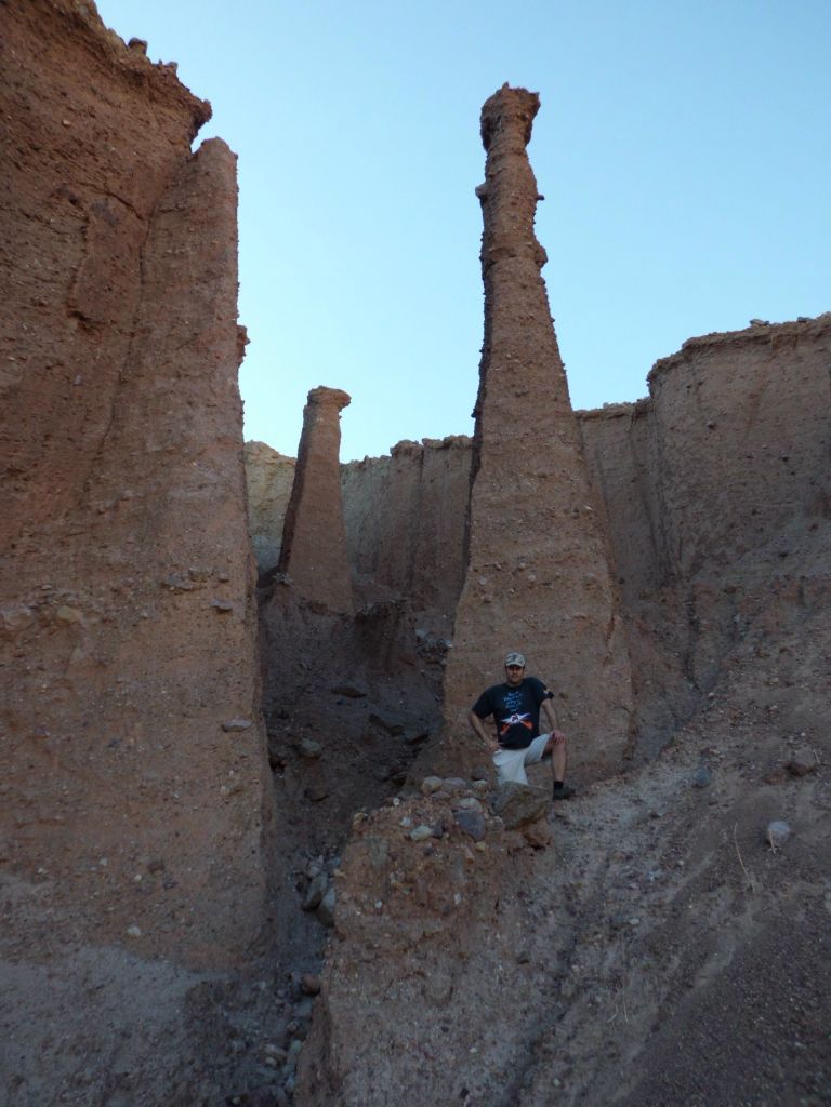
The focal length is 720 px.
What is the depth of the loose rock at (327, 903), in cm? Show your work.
Edges: (332, 885), (326, 925)
Actual size ≈ 29.5 cm
Size in pixels = √((332 − 326)² + (925 − 885)²) = 40 px
Depth = focal length × actual size ÷ size in pixels = 720 × 29.5 ÷ 40 = 531.0 cm
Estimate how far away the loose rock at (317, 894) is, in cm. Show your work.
Edges: (324, 873), (307, 911)
Actual size ≈ 31.8 cm
Size in pixels = √((324 − 307)² + (911 − 873)²) = 42 px
Depth = focal length × actual size ÷ size in pixels = 720 × 31.8 ÷ 42 = 545.1 cm
